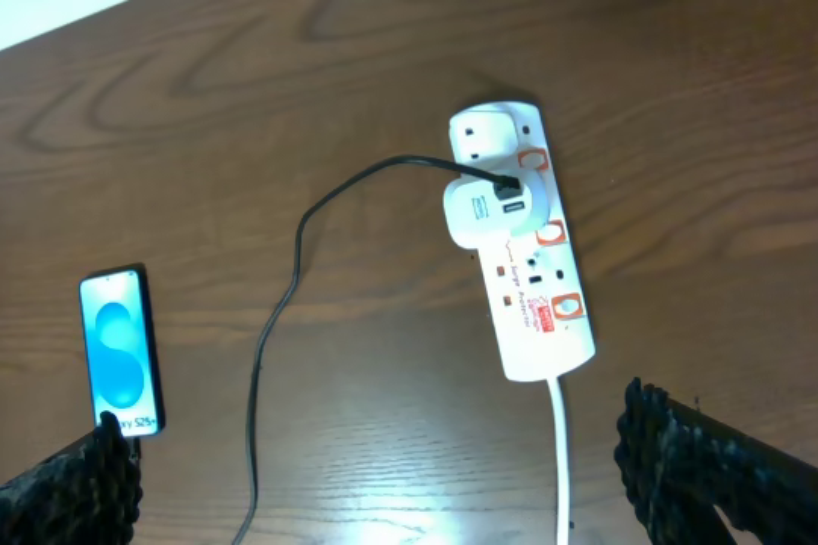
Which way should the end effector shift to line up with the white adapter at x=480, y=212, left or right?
right
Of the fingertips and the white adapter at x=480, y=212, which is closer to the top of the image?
the white adapter at x=480, y=212
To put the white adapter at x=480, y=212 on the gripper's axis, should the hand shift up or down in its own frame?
down
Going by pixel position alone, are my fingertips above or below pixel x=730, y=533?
above
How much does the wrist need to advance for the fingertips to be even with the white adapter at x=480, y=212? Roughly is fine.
249 mm
